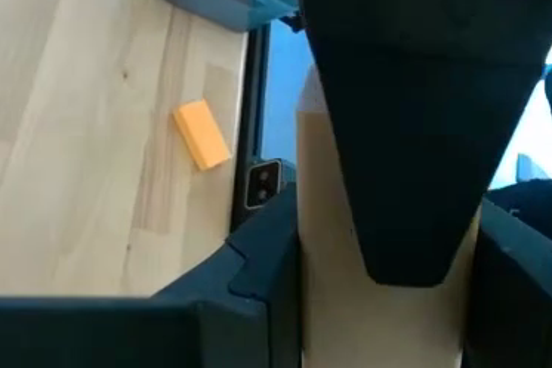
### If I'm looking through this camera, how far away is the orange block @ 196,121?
450 millimetres

